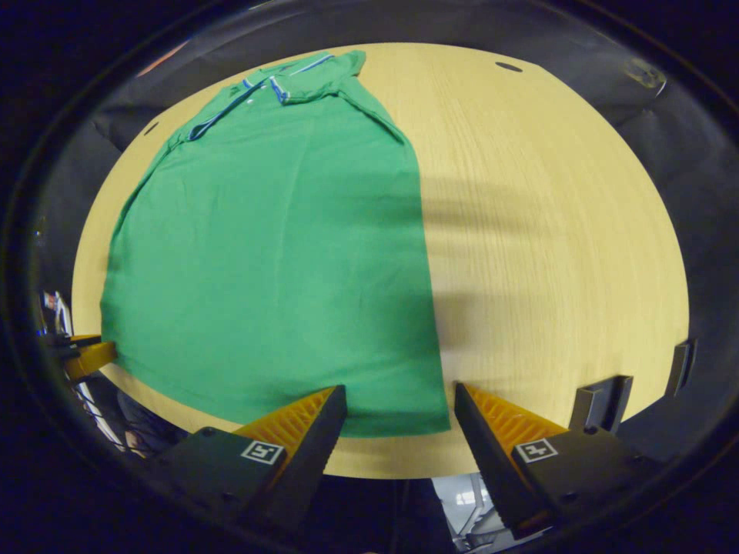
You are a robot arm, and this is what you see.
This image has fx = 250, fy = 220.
### How far apart are pixel (327, 415) and pixel (556, 228) in real space, point to point? A rough figure will do. Spell it out.
Twenty-one centimetres.

### Pixel (327, 415) or pixel (186, 309): which one is nearer the camera?
Pixel (327, 415).

### Can you tell how far pixel (589, 371) is from the camera? A rough figure will do. Spell it out.
Twelve centimetres.

### Which is nearer to us in this shot, pixel (556, 228) or pixel (231, 218)?
Pixel (556, 228).

### Is pixel (452, 252) less than 6 centimetres from the camera?
No.

### Estimate the camera's range to pixel (275, 289). A rough figure will do. Spell it out.
Fifteen centimetres.

### What distance is there between pixel (589, 371) and pixel (452, 252)? A rough figure will do. Spell it out.
Fifteen centimetres.

### Based on this photo, what's the distance between pixel (186, 309) and pixel (275, 289)? A rough figure will do. Spell it out.
Nine centimetres.

